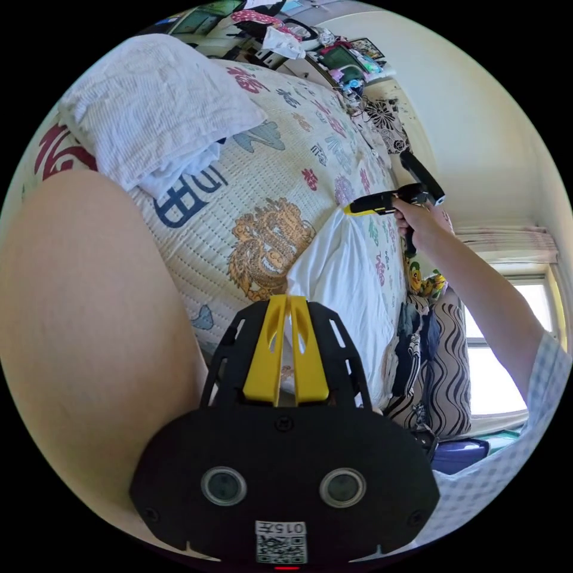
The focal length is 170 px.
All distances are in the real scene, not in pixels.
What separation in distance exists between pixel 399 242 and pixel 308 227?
127.9 centimetres

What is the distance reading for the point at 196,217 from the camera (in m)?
0.16

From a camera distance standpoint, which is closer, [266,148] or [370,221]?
[266,148]

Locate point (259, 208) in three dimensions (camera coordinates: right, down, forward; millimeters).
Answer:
(-47, -123, 227)

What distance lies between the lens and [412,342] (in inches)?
28.03

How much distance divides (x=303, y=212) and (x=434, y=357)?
146.3 centimetres

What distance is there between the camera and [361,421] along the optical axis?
0.146ft

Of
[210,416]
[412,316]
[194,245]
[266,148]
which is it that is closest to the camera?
[210,416]

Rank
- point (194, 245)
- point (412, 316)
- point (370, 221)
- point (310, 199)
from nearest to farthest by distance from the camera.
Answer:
point (194, 245) → point (310, 199) → point (370, 221) → point (412, 316)

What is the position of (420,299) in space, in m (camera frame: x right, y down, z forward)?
(1.237, 0.070, 1.320)

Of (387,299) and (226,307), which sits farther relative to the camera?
(387,299)

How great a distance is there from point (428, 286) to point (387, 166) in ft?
4.11

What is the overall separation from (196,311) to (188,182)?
15.3 cm

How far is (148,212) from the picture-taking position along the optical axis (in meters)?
0.12

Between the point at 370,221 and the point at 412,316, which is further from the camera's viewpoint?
the point at 412,316

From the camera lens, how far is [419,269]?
119.8 cm

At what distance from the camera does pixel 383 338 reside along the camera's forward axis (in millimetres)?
677

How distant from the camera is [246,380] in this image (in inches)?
2.54

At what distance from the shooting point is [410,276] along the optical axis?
1.31 m

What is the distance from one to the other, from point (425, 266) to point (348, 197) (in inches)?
46.84

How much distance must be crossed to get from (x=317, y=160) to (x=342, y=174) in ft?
0.49

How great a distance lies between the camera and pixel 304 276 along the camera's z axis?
268mm

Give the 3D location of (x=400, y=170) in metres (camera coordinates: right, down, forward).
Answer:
(1.352, -1.494, 1.464)
